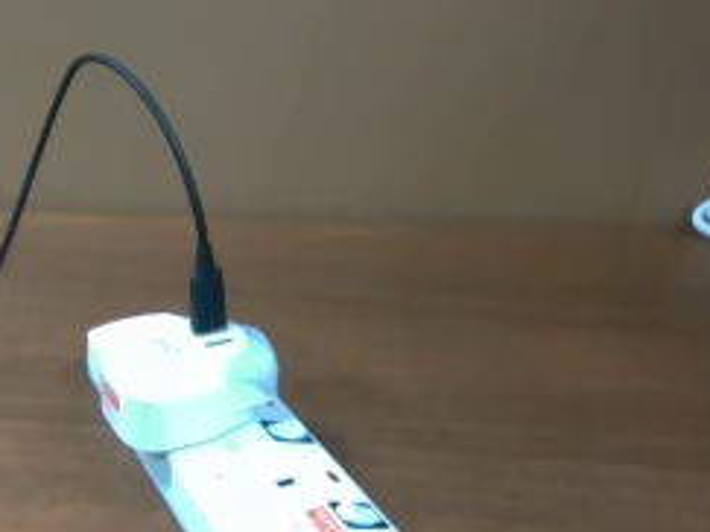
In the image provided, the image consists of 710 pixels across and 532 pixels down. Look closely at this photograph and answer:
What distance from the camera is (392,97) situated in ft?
2.032

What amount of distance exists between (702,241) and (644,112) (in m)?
0.094

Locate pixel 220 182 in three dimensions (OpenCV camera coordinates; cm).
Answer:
(-9.1, -5.6, 63.1)

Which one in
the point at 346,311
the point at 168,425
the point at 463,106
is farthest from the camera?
the point at 463,106

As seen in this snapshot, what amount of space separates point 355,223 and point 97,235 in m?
0.171

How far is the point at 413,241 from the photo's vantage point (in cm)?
62.8

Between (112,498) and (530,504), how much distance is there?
170 millimetres

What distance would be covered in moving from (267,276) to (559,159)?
0.709 ft

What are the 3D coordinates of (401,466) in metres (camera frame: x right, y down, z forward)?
(0.018, 0.086, 0.420)

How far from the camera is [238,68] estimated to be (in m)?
0.597

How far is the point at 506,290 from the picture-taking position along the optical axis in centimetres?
58.0

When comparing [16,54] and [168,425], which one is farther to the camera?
[16,54]

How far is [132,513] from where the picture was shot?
1.216 ft

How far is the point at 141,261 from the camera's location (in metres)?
0.567

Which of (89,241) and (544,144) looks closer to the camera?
(89,241)

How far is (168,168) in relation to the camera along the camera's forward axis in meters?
0.621

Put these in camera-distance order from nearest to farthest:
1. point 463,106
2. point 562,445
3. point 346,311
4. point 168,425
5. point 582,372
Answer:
point 168,425 < point 562,445 < point 582,372 < point 346,311 < point 463,106

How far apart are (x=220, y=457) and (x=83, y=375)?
120 millimetres

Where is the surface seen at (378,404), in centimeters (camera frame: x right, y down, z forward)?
(0.9, 6.5, 45.9)

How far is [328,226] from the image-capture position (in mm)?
640

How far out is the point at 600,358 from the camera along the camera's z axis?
521 mm

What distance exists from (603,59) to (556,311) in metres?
0.170

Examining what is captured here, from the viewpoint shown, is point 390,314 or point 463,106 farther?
point 463,106
